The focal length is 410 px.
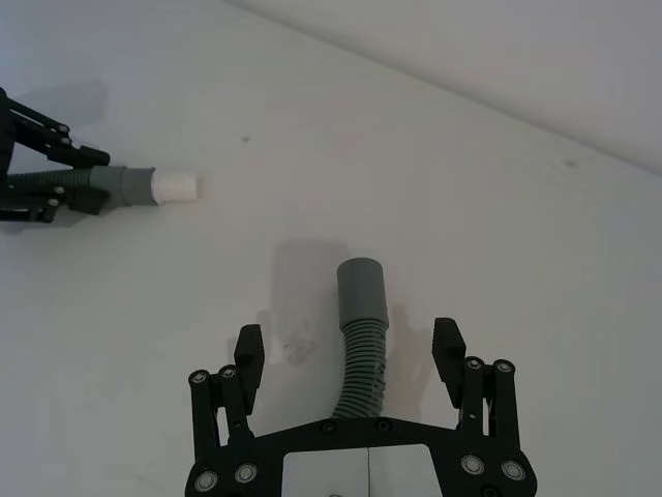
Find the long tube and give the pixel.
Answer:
(364,362)

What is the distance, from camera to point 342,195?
0.959 feet

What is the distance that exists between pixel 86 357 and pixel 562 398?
272 mm

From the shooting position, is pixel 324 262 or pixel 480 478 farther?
pixel 324 262

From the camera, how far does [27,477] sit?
0.649 ft

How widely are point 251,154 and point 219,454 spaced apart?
0.236m

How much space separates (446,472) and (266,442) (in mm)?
47

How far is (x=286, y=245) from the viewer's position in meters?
0.267

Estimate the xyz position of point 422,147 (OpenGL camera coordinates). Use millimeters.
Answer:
(71, 80, -324)

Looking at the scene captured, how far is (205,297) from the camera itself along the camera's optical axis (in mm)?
244

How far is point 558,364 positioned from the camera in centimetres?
24.3

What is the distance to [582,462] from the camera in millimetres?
218

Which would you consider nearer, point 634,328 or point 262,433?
point 262,433

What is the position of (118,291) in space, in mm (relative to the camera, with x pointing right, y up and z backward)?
(-129, -26, -242)

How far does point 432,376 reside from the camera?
234mm

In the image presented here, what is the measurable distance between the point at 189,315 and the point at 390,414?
5.04 inches

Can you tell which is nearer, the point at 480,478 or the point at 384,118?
the point at 480,478

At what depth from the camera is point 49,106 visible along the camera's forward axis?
1.034 feet
